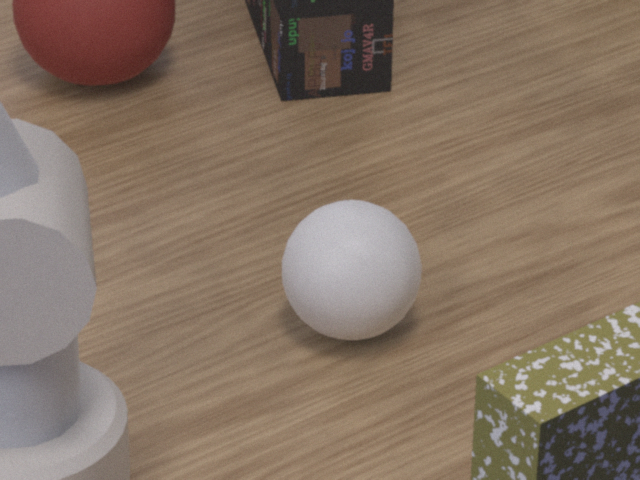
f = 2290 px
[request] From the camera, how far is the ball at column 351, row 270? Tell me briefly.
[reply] The ball at column 351, row 270 sits about 35.5 inches away.
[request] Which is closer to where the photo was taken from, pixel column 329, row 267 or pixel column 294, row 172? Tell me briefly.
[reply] Pixel column 329, row 267 is closer to the camera.
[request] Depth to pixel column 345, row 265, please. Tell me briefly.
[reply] It's roughly 35.5 inches from the lens.
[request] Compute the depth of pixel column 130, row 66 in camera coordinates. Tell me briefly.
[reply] Estimated at 42.9 inches.
